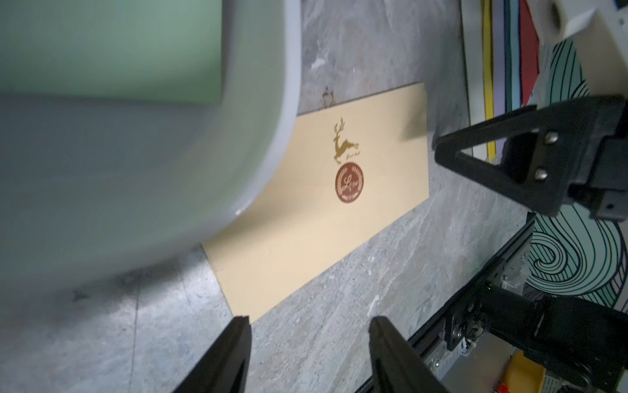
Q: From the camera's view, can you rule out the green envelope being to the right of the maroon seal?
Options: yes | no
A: yes
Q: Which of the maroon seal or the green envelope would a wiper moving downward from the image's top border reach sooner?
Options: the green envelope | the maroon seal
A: the green envelope
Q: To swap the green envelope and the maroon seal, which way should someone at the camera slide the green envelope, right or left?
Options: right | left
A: right
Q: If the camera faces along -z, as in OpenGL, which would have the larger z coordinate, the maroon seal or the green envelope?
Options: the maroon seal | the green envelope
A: the green envelope
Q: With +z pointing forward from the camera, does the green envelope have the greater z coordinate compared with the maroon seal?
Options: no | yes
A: no
